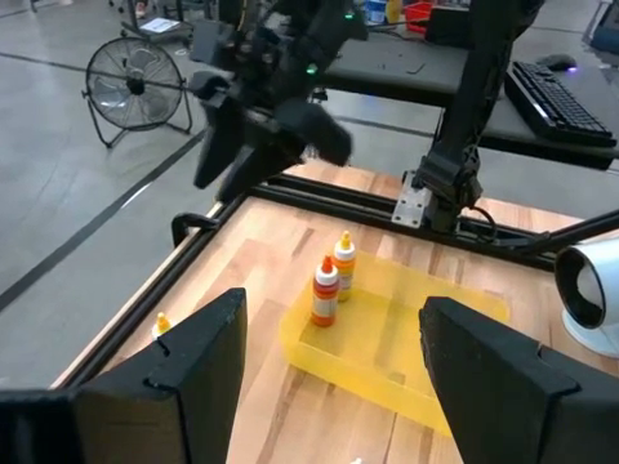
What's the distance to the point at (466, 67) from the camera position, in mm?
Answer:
The camera is 575 mm from the point at (466, 67).
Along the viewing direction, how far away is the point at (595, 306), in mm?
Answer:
Looks like 546 mm.
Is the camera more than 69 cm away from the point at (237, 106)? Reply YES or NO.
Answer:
NO.
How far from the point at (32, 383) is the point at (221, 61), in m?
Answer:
About 1.543 m apart.
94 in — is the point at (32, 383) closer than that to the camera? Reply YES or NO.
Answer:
YES.
